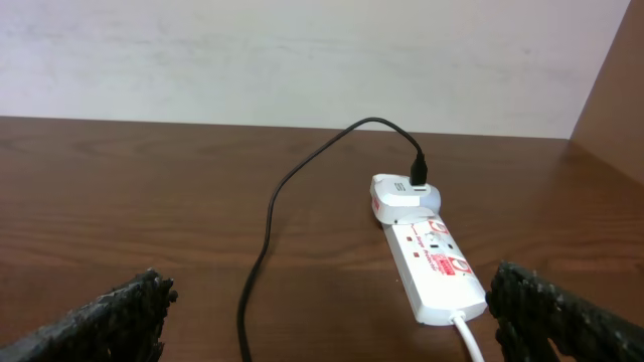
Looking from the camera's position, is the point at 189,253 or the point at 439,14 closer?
the point at 189,253

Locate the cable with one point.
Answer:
[270, 226]

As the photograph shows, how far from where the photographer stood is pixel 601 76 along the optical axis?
586 mm

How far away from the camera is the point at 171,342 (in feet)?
0.81

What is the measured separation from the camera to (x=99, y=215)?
0.37 meters

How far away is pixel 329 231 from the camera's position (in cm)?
36.8

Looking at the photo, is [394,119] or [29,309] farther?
[394,119]

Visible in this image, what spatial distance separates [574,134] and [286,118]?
570 mm

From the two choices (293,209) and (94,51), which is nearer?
(293,209)

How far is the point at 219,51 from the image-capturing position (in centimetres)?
54.0

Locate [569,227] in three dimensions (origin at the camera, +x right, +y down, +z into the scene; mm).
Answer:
(310, 60, 401)

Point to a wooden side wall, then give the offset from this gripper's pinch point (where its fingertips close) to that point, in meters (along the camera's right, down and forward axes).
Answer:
[614,92], offset (0.509, -0.186, 0.463)

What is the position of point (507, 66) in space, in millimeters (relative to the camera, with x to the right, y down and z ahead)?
(335, -200, 575)

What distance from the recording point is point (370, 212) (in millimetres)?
402

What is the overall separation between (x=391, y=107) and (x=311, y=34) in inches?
7.59

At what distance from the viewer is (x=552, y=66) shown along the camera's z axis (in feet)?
1.90

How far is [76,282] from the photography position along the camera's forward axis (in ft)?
0.95

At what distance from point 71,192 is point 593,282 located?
593 mm

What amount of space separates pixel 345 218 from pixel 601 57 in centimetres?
56.9

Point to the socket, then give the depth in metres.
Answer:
(433, 265), 0.294 metres
